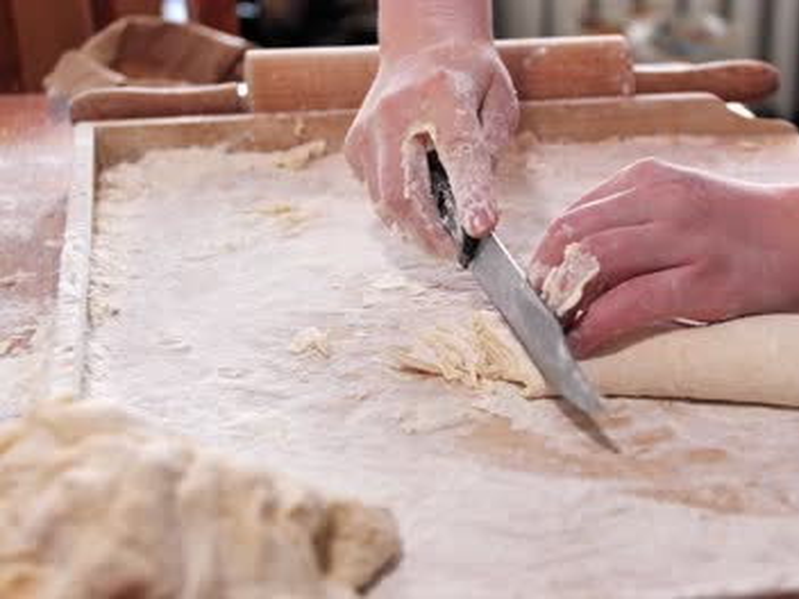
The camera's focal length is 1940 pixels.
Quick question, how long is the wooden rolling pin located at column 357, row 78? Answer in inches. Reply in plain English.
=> Measured along its longest side, the wooden rolling pin located at column 357, row 78 is about 18.3 in.
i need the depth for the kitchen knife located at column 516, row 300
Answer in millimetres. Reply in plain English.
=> The kitchen knife located at column 516, row 300 is at a depth of 943 mm.
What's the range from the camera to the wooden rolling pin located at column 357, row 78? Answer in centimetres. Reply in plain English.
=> The depth of the wooden rolling pin located at column 357, row 78 is 126.8 cm.
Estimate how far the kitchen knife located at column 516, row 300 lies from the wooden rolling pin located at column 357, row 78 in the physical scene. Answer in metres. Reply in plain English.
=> Measured point to point, the wooden rolling pin located at column 357, row 78 and the kitchen knife located at column 516, row 300 are 0.372 m apart.
